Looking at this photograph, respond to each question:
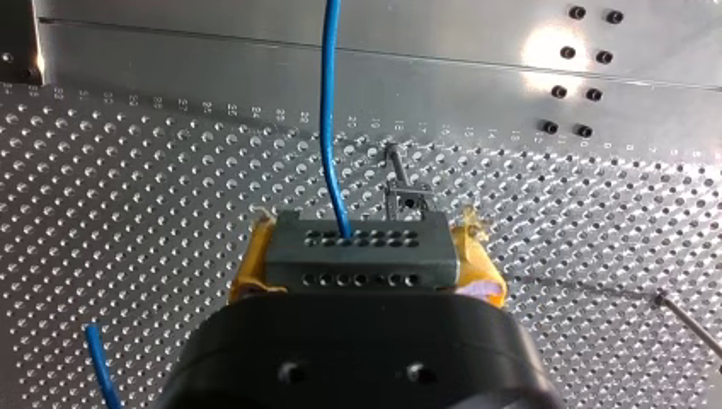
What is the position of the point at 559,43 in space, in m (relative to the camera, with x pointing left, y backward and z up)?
(-0.160, -0.408, 0.133)

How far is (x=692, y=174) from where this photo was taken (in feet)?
1.482

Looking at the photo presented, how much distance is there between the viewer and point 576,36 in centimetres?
40.7

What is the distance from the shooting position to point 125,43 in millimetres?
403

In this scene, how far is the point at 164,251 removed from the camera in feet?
1.545

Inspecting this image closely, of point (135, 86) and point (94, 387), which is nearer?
point (135, 86)

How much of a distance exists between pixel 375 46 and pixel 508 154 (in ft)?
0.481

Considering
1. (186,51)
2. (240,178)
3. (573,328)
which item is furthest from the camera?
(573,328)

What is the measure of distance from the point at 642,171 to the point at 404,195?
252mm

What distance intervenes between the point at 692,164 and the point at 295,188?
34.9cm

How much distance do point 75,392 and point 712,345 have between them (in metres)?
0.606

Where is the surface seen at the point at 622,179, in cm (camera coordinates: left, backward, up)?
(-23.3, -45.3, 2.7)

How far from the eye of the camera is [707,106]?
0.429 m

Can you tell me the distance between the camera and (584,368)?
1.737ft

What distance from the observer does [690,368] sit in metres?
0.532

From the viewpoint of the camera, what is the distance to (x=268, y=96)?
42.0 cm

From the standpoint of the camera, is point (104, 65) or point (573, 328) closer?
point (104, 65)

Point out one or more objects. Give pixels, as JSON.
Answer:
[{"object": "connector", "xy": [353, 251]}]
